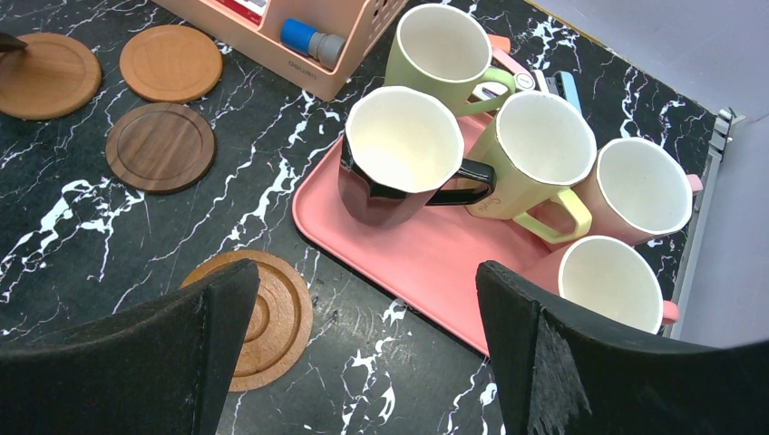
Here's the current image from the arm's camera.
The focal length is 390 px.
Operator: So in this frame, is the pink tray seen at 420,257 off to the left or the right of the gripper?
(1) right
(2) left
Robot: 1
Operator: Would the plain orange-brown round wooden coaster seen at 169,56 have to shift to the right or to the left to be centred horizontally in the shot?
(1) right
(2) left
Robot: 1
Operator: quick one: in the image, would the pink tray seen at 420,257 go down or up to get to the plain orange-brown round wooden coaster seen at 169,56?
(1) down
(2) up
Robot: 2
